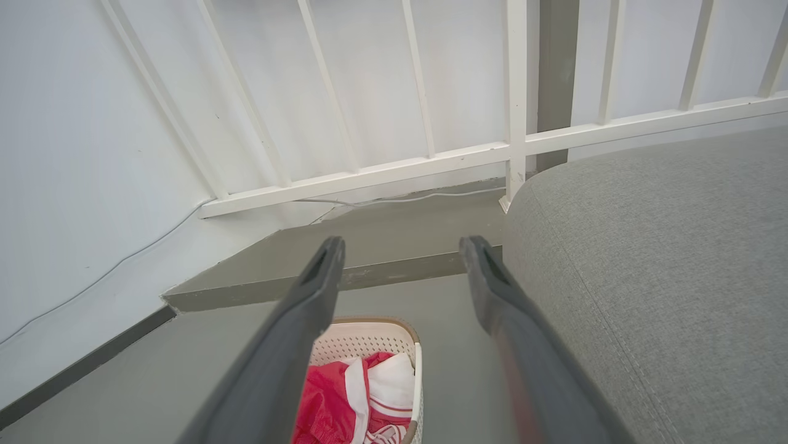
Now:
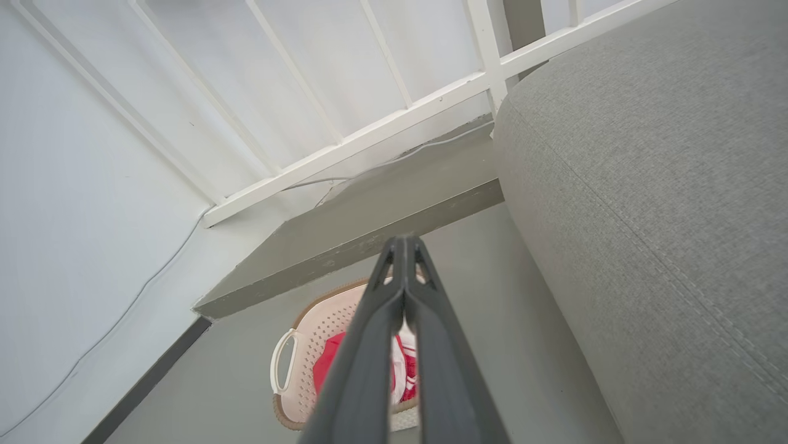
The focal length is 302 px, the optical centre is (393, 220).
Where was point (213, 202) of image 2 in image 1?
[215, 195]
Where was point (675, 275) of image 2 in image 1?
[666, 425]
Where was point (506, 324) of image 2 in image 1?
[477, 398]
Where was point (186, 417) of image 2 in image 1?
[123, 410]
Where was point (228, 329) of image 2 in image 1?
[191, 326]
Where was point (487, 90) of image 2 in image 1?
[507, 161]
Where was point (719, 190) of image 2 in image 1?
[721, 353]
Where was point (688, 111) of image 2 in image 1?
[703, 260]
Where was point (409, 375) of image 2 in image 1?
[369, 430]
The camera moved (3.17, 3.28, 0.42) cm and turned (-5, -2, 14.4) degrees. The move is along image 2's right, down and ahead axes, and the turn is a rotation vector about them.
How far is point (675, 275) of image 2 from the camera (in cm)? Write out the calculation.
Same point in image 1: (666, 425)
Lens distortion: too large to triangulate
Estimated depth ~ 17.9 cm
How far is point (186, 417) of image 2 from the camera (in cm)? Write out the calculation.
Same point in image 1: (123, 410)
Lens distortion: too large to triangulate
Estimated depth ~ 71.0 cm
